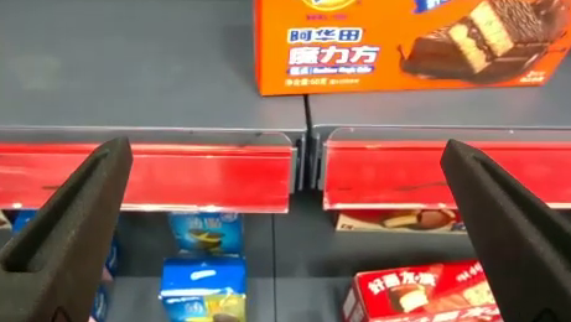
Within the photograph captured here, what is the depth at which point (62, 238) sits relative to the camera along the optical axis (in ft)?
0.263

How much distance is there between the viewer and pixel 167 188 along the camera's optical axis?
22.5cm

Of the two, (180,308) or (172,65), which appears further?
(180,308)

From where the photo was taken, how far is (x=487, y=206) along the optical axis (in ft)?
0.333

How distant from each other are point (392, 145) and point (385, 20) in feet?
0.214

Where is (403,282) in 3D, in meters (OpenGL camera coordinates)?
(0.137, -0.143, -0.481)

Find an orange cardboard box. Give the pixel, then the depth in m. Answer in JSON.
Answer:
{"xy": [425, 15], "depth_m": 0.210}

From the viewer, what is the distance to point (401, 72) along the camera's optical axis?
0.237 m

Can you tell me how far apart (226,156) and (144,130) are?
0.159ft

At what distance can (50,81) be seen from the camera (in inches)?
9.51

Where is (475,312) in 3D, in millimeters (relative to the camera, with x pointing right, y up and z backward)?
(223, -179, -489)

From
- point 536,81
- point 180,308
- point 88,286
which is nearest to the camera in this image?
point 88,286

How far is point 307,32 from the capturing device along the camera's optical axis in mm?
210

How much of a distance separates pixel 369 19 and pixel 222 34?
11.2 centimetres

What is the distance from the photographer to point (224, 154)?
0.715 ft

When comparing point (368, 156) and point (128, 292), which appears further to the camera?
point (128, 292)

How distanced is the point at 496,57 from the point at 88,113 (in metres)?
0.234

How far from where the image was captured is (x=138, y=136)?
220 mm
